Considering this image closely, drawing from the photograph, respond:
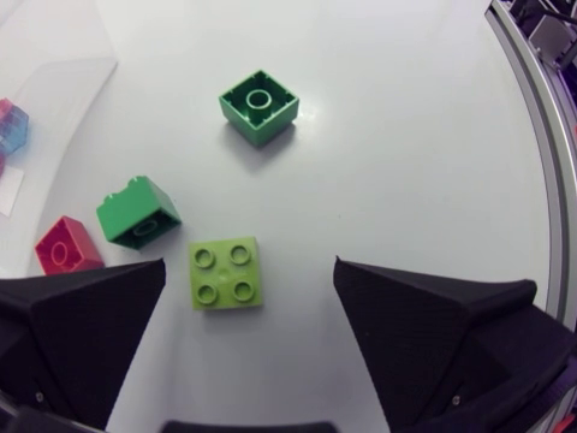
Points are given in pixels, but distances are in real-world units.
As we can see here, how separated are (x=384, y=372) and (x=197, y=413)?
0.348ft

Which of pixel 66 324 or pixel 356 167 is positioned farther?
pixel 356 167

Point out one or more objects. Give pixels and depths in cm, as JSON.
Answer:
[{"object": "dark green brick", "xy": [140, 213], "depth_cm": 10.8}, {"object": "lime duplo brick", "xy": [225, 273], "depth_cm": 11.6}, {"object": "red brick", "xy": [69, 247], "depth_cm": 11.2}]

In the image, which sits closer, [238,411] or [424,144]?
[238,411]

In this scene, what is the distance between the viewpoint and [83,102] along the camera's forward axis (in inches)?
6.09

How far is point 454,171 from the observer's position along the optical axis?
0.158 metres

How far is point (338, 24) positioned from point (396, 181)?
143 mm

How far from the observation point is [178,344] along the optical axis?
124mm

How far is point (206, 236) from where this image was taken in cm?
13.9

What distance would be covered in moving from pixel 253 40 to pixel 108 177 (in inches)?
5.71

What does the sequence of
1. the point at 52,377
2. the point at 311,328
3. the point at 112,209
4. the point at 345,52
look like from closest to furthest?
the point at 52,377, the point at 112,209, the point at 311,328, the point at 345,52

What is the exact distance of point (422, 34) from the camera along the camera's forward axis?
19.2 centimetres

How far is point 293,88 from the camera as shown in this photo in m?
0.165

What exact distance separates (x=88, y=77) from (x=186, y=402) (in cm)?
25.2

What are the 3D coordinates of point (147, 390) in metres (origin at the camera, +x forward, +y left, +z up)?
(0.115, 0.074, -0.100)

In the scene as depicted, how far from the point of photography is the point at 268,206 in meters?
0.145

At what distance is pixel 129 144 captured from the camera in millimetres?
148

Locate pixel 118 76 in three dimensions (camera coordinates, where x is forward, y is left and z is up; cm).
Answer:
(16.2, 13.1, 11.0)
